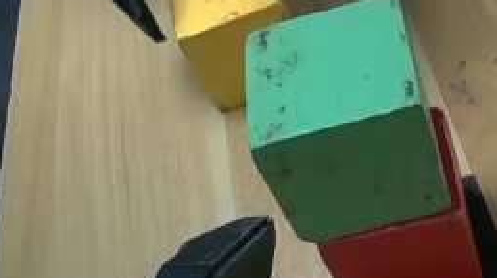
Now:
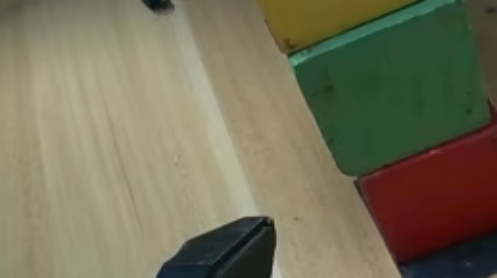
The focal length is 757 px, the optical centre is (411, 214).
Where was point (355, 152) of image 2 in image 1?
[313, 223]
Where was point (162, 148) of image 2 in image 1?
[164, 156]
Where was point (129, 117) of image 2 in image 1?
[140, 118]
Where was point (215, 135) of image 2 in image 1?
[215, 150]
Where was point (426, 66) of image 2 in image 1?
[385, 155]
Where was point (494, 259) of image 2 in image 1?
out of view
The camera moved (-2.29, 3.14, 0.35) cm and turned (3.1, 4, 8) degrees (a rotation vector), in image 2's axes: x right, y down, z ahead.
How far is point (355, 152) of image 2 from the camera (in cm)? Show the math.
Same point in image 1: (313, 223)
Lens distortion: small
With the camera's turn undone = (313, 223) rotated by (-3.1, -4, -8) degrees = (264, 282)
Parallax in y = 282 - 152 = 130 px
Pixels from centre = 282 - 214 = 68 px
Depth = (focal length × move down - pixels from centre × move ahead) / parallax = (757 × 3.14 - 68 × 0.35) / 130 = (2376.98 - 23.8) / 130 = 2353.18 / 130 = 18.1 cm
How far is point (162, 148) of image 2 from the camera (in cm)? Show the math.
Same point in image 1: (164, 156)
Lens distortion: small
With the camera's turn undone = (164, 156) rotated by (-3.1, -4, -8) degrees = (102, 235)
Parallax in y = 235 - 148 = 87 px
Pixels from centre = 235 - 214 = 21 px
Depth = (focal length × move down - pixels from centre × move ahead) / parallax = (757 × 3.14 - 21 × 0.35) / 87 = (2376.98 - 7.35) / 87 = 2369.63 / 87 = 27.2 cm
